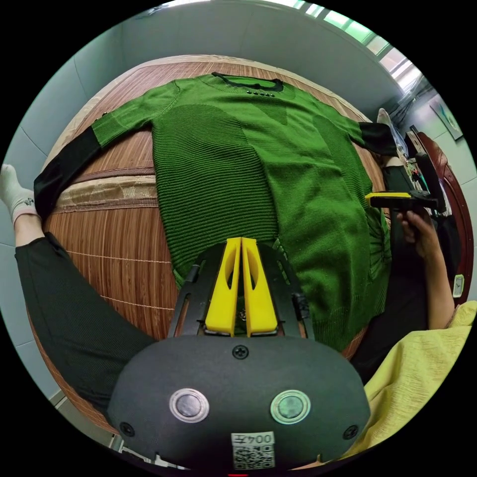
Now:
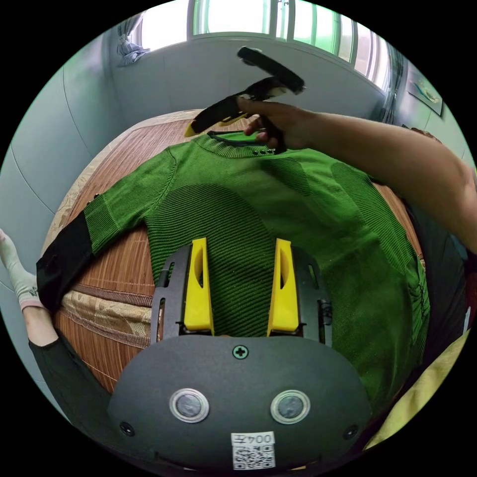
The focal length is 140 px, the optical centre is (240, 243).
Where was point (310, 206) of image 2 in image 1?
[283, 131]
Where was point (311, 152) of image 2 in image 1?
[300, 103]
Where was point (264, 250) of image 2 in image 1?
[239, 144]
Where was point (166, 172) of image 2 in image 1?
[170, 96]
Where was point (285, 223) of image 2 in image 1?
[259, 134]
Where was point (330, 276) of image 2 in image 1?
[288, 170]
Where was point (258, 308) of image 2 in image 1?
[228, 174]
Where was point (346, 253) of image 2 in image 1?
[306, 164]
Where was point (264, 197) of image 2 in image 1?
[247, 117]
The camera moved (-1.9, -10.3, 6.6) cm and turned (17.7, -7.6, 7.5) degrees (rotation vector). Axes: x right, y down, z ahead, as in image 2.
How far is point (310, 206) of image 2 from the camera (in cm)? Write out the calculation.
In image 1: (283, 131)
Lens distortion: too large to triangulate
Depth by eye ≈ 20.6 cm
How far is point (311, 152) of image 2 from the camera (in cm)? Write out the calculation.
In image 1: (300, 103)
Lens distortion: too large to triangulate
Depth by eye ≈ 29.8 cm
